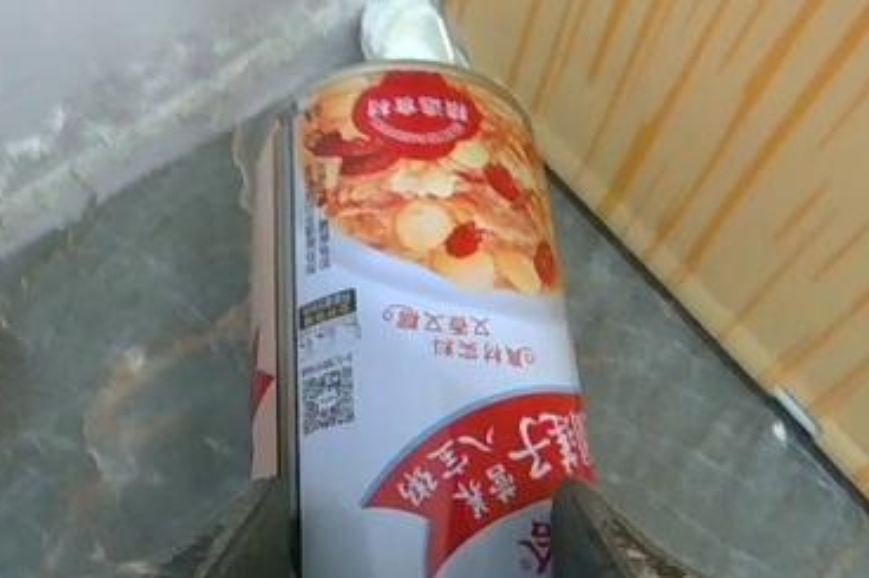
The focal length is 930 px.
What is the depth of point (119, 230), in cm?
23.2
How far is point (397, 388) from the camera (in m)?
0.145
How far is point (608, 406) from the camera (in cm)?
23.2
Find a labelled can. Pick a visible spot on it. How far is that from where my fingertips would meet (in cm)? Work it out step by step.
Where the fingertips would meet: pixel (417, 495), depth ≈ 14.9 cm
Labelled can: pixel (421, 418), depth ≈ 14.3 cm
Forward = object depth - fingertip depth = 14.3 - 14.9 = -0.6 cm
Right of the fingertips ≈ 0.1 cm
Down from the fingertips ≈ -1.3 cm
Total distance = √(forward² + right² + down²) = √((-0.6)² + 0.1² + (-1.3)²) = 1.4 cm
